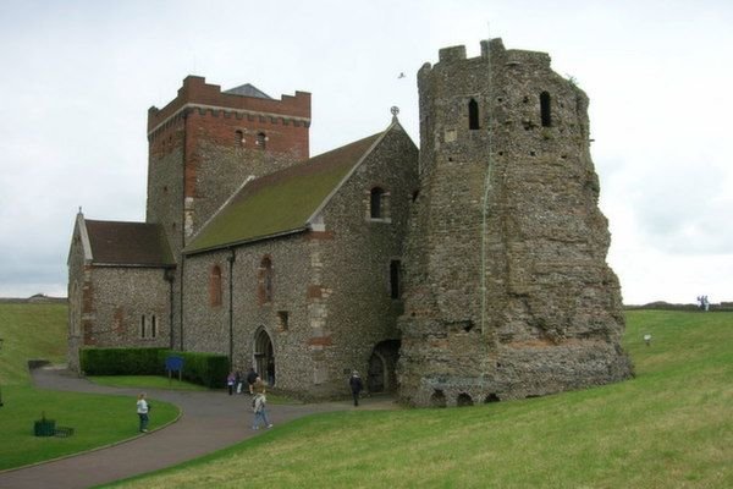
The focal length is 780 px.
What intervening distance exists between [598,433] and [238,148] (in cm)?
3327

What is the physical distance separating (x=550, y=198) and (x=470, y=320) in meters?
4.76

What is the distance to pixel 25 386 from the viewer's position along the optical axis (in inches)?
1400

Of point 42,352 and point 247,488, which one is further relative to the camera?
point 42,352

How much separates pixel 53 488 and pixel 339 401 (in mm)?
14085

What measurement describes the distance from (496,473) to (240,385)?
22016 millimetres

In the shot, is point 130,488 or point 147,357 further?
point 147,357

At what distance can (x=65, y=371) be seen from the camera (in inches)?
1766

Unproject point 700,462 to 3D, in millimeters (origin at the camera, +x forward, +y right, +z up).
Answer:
(11414, 4877, -3183)

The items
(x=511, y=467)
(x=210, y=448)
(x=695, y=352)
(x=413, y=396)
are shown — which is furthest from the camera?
(x=695, y=352)

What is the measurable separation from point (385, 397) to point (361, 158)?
945 cm

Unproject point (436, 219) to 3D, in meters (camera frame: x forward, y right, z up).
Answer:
(26.00, 2.34, 0.83)

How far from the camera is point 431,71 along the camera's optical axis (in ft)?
88.8

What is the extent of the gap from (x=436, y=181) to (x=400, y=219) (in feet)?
19.1

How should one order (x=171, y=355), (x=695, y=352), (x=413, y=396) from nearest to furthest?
1. (x=413, y=396)
2. (x=695, y=352)
3. (x=171, y=355)

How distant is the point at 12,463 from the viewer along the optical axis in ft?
61.3

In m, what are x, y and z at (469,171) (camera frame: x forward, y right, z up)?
(25.88, 3.42, 2.41)

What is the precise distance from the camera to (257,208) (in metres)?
36.8

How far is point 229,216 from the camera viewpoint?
130 feet

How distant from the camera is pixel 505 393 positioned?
23703 millimetres

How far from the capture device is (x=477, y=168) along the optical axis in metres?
25.8

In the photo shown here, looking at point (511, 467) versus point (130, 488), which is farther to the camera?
point (130, 488)

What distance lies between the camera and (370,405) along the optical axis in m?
27.7
